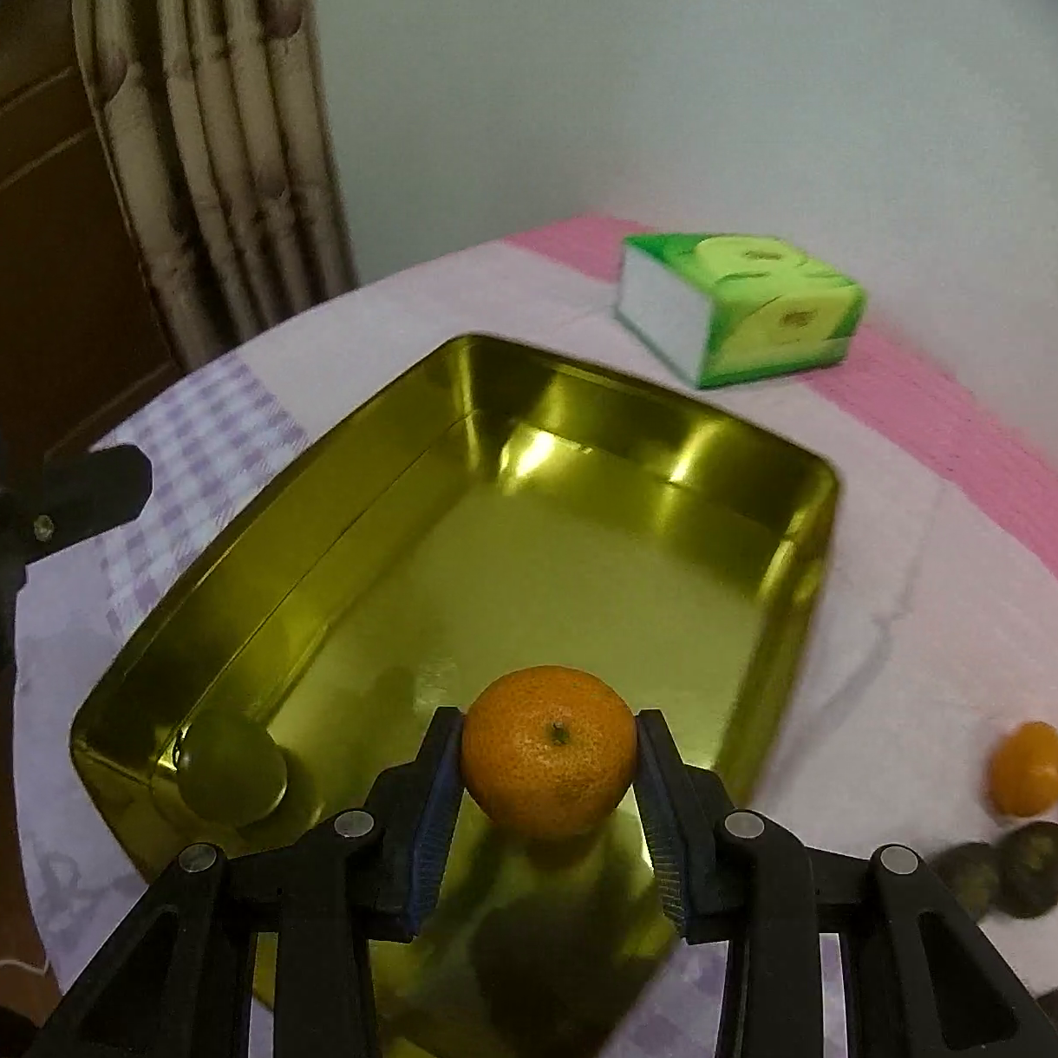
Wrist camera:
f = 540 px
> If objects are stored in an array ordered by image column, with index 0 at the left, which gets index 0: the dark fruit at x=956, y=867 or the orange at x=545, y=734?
the orange
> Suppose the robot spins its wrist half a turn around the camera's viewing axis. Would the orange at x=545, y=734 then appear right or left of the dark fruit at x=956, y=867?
right
